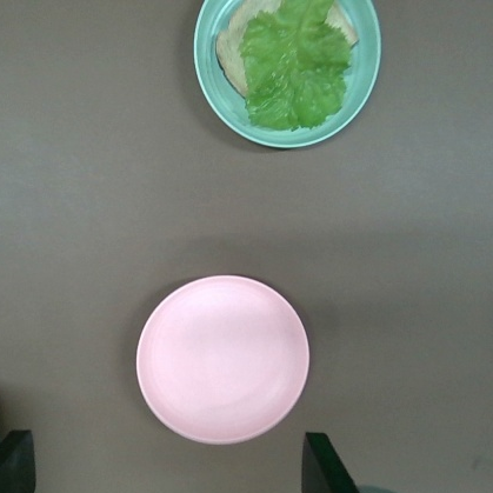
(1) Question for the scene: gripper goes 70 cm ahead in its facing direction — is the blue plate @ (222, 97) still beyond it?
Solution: no
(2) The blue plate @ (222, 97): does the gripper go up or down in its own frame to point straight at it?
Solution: up
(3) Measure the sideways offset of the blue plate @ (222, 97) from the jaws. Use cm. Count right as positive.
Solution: 3.8
